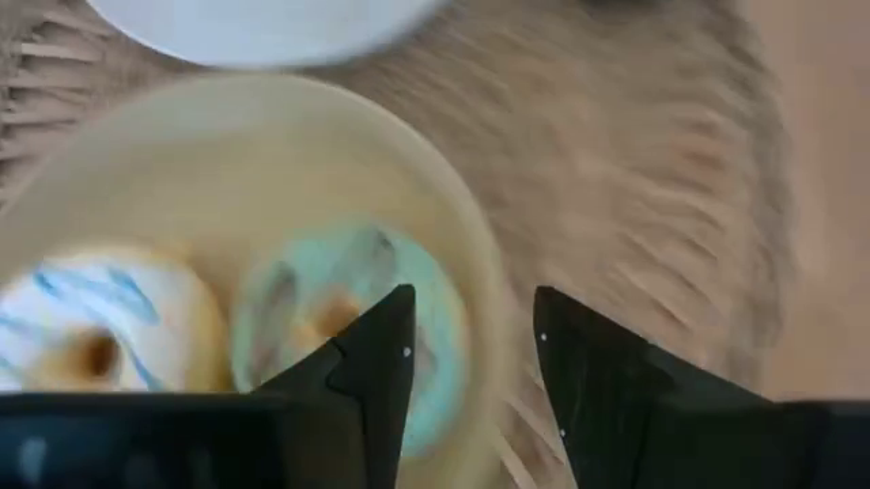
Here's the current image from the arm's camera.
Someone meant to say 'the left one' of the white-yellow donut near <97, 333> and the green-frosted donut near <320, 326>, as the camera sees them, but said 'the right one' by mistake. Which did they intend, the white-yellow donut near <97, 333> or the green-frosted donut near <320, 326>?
the white-yellow donut
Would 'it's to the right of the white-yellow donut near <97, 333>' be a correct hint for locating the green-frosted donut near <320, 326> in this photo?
yes
